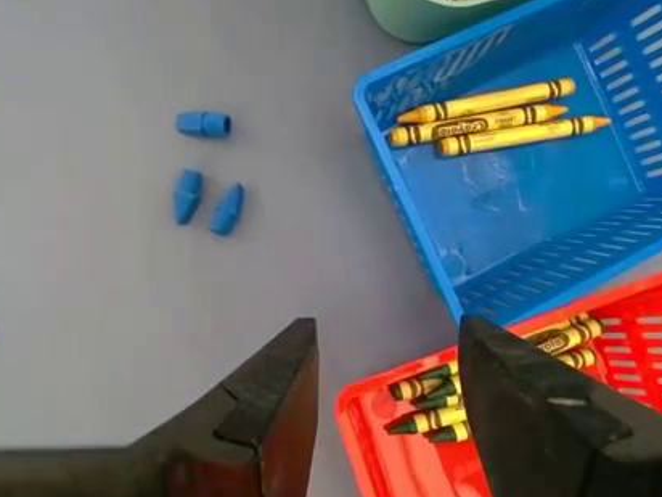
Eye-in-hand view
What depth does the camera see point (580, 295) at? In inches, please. about 8 in
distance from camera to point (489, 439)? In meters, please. about 0.09 m
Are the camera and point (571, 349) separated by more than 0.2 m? yes
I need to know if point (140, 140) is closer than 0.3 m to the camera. yes
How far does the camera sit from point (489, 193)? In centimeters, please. about 26 cm
